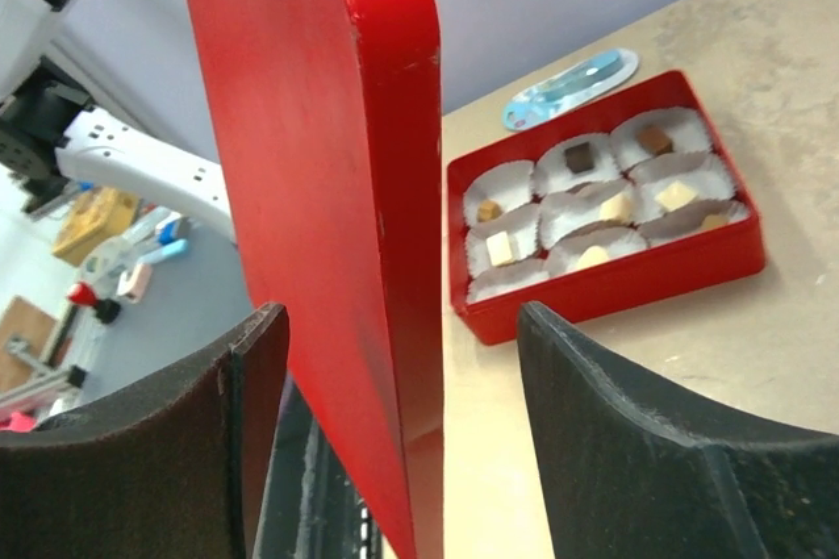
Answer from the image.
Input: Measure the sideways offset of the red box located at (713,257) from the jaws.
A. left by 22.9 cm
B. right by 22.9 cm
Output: B
